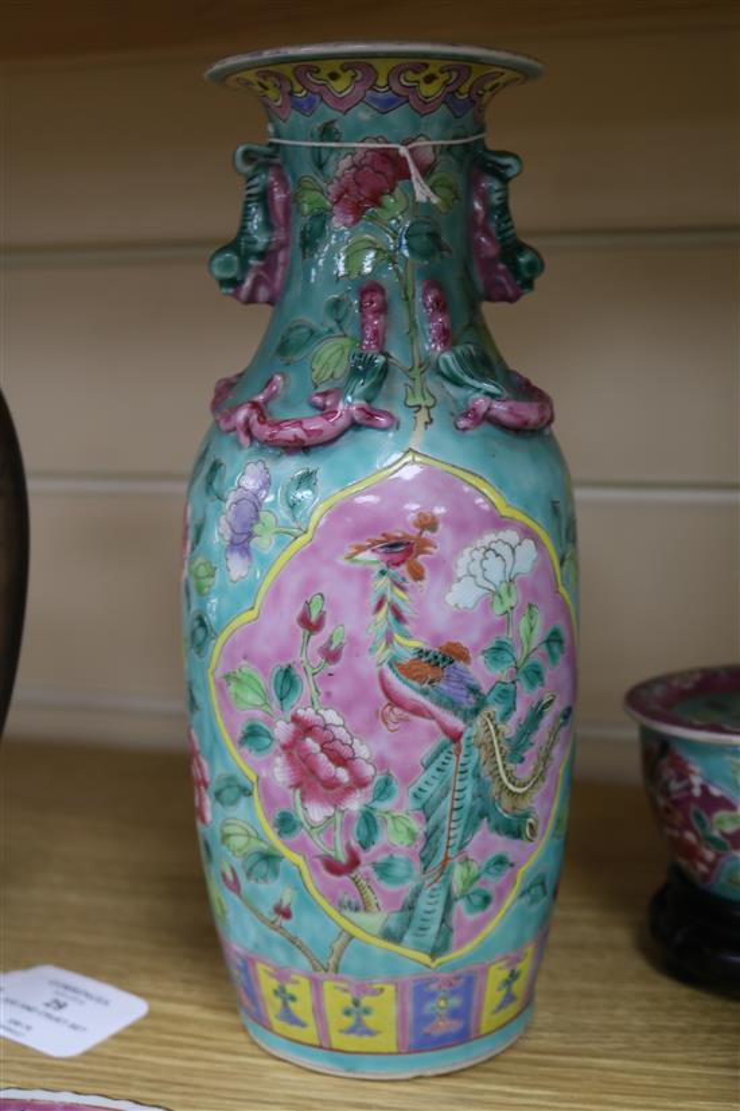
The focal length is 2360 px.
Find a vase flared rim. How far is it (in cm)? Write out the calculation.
Location: (376, 51)
Edges: (206, 70), (540, 62)
Size in the image = √((540 − 206)² + (70 − 62)²) = 334 px
Real size ≈ 13.3 cm
Distance = focal length × real size ÷ size in the image = 2360 × 13.3 ÷ 334 = 94.0 cm
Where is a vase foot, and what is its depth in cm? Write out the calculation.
Location: (390, 1060)
Edges: (261, 1047), (525, 1028)
Size in the image = √((525 − 261)² + (1047 − 1028)²) = 265 px
Real size ≈ 11.4 cm
Distance = focal length × real size ÷ size in the image = 2360 × 11.4 ÷ 265 = 101.5 cm
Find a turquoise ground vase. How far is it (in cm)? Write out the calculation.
Location: (377, 577)
Edges: (377, 43), (385, 1069)
Size in the image = √((385 − 377)² + (1069 − 43)²) = 1026 px
Real size ≈ 42.4 cm
Distance = focal length × real size ÷ size in the image = 2360 × 42.4 ÷ 1026 = 97.5 cm
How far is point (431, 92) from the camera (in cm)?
95.3
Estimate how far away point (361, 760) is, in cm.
96.4
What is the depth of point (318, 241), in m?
0.982
